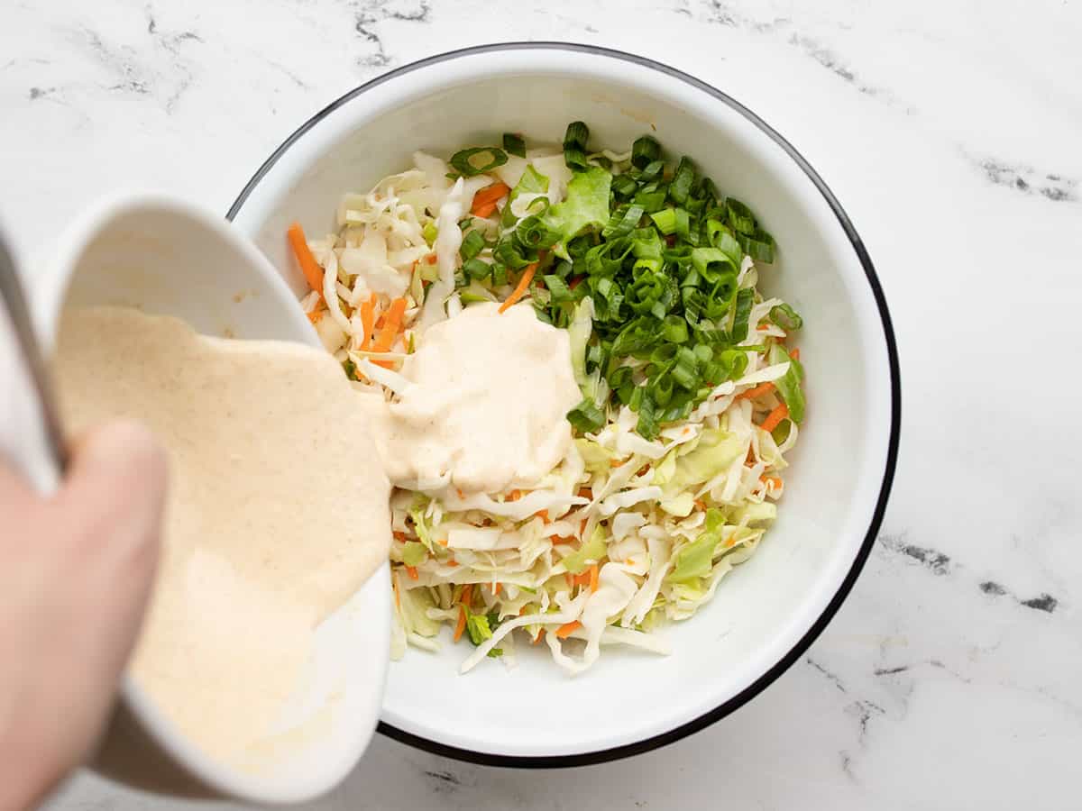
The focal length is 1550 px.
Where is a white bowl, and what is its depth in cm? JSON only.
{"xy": [819, 460], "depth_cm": 60.5}
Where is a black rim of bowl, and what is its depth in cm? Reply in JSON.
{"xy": [892, 448], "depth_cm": 57.3}
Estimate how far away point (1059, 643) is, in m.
0.671
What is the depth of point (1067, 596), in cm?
67.2
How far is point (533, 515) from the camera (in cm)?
59.6
